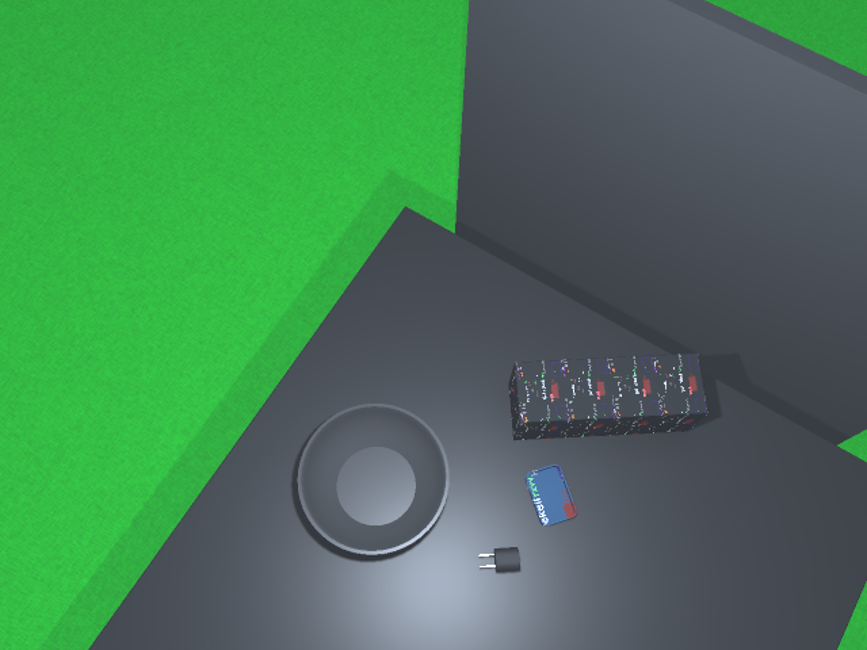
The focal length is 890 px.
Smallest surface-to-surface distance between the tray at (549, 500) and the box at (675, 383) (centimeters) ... 3 centimetres
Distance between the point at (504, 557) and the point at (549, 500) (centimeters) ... 9 centimetres
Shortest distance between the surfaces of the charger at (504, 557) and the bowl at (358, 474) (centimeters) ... 7 centimetres
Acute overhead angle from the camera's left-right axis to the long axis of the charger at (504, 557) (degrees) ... 4°
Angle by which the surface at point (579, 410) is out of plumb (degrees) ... 90°
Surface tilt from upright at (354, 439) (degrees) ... 52°
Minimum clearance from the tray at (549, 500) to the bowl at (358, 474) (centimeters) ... 10 centimetres
